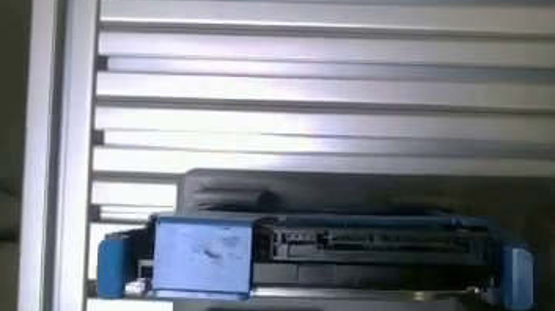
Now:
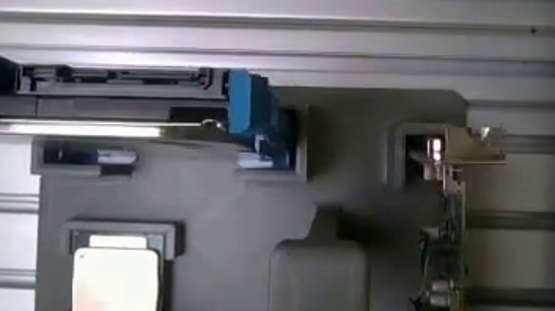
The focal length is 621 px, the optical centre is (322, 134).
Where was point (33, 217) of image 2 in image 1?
[167, 305]
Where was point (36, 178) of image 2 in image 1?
hidden
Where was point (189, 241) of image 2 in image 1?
out of view
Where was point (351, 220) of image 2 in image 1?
[487, 309]
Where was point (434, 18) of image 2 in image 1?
out of view
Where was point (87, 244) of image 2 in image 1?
out of view
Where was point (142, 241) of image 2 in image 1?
out of view
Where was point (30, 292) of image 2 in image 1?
out of view
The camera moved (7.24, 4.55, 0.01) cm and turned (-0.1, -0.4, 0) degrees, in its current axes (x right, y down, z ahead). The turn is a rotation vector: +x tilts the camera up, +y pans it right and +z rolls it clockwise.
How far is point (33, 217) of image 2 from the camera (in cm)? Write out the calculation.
Same point in image 1: (167, 305)
Lens distortion: small
Without the rotation = (167, 305) rotated by (0.1, 0.4, 0) degrees = (172, 304)
Parallax in x = 172 - 33 = 139 px
Pixels from centre = 172 - 322 = -150 px
Depth = (focal length · move right - pixels from centre · move ahead) / parallax = (621 · 7.24 - (-150) · 0.01) / 139 = (4496.04 - (-1.5)) / 139 = 4497.54 / 139 = 32.4 cm
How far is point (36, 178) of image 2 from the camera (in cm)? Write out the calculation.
Same point in image 1: hidden, so can't triangulate
Depth ≈ 32.4 cm
